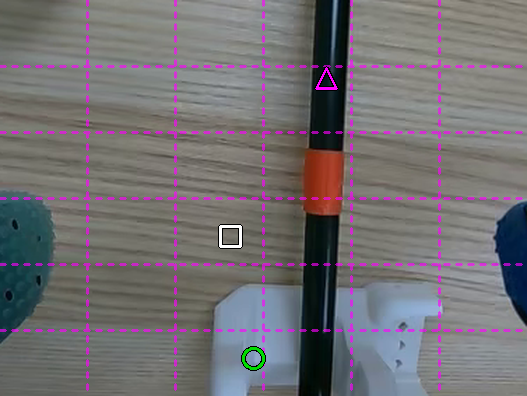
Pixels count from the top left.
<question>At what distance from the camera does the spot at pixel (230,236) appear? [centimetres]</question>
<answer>21.0 cm.</answer>
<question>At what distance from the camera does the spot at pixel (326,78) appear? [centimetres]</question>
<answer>17.6 cm.</answer>
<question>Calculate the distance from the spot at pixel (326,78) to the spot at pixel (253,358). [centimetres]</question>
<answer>9.9 cm.</answer>
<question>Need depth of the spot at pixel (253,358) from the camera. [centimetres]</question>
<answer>19.2 cm.</answer>
